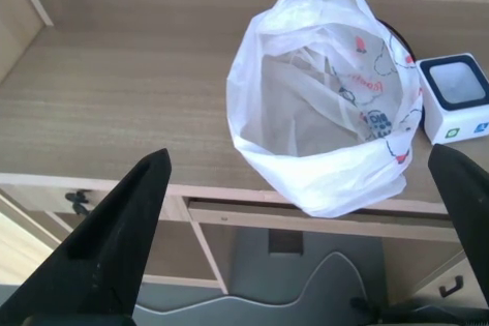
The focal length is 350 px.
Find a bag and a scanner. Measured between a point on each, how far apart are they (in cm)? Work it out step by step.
Bag: pixel (324, 94), depth ~ 49.3 cm
Scanner: pixel (458, 97), depth ~ 43.1 cm
Difference in the image plane ~ 16.1 cm
Depth difference = 49.3 - 43.1 = 6.2 cm
Total distance = sqrt(difference in the image plane**2 + depth difference**2) = sqrt(16.1**2 + 6.2**2) = 17.3 cm
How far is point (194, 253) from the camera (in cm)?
95.8
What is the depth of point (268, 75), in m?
0.510
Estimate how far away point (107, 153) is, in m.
0.449
